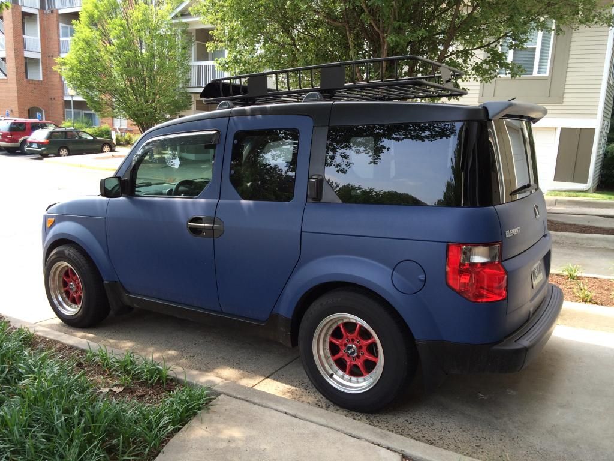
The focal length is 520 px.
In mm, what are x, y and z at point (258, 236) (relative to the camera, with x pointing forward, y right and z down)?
(3639, -341, 44)

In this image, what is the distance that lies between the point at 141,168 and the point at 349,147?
1992 mm

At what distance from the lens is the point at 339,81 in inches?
143

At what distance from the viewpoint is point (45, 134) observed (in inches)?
969

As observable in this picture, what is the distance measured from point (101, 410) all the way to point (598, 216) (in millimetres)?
11200

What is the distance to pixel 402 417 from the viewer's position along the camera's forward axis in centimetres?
335

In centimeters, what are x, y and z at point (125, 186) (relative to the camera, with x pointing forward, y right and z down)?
(439, -153, -37)

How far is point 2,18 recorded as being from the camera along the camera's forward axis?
36062 mm

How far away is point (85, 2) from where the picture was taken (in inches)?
811

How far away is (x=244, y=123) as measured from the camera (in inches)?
151

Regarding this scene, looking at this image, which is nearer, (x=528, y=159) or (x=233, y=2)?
(x=528, y=159)

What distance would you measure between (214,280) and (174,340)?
41.8 inches

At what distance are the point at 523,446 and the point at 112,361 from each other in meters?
2.73

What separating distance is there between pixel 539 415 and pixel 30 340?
3.79 m

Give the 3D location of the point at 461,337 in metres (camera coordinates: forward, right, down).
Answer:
(2.97, 0.88, 0.61)

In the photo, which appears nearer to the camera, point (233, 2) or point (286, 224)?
point (286, 224)

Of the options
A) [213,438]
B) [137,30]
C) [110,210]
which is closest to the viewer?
[213,438]

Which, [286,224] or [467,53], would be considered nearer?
[286,224]

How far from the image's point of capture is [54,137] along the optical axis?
24875 mm

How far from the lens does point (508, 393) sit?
3701 mm

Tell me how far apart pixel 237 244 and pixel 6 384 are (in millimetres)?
1720

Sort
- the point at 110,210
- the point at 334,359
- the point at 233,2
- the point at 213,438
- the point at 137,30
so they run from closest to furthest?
1. the point at 213,438
2. the point at 334,359
3. the point at 110,210
4. the point at 233,2
5. the point at 137,30

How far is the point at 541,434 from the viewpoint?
319cm
